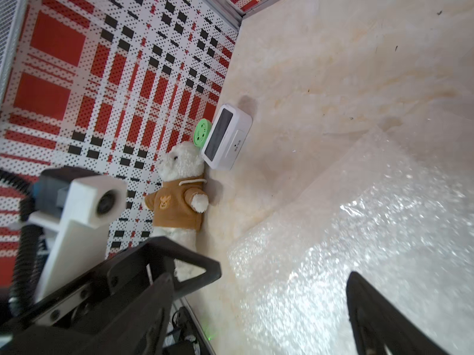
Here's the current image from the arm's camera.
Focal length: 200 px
The lateral shift required before the jaws line up with the teddy bear seen at 179,196 is seven inches left.
The fingertips would draw level with the loose bubble wrap sheet seen at 400,230 after a forward move of four inches.
The teddy bear seen at 179,196 lies ahead of the gripper tips, along the gripper axis, by thirteen inches.
